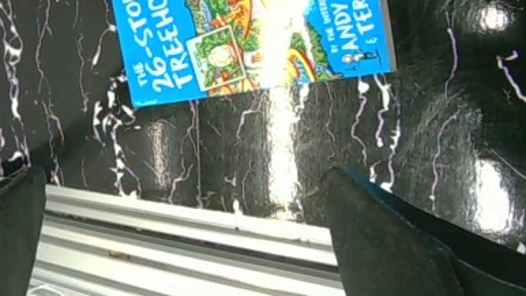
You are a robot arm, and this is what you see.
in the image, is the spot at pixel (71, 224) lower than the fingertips Yes.
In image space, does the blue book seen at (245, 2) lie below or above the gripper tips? In the 2D image, the blue book seen at (245, 2) is above the gripper tips.
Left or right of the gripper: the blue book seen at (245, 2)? Right.
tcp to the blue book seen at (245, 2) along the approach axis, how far Estimated 8.1 inches.
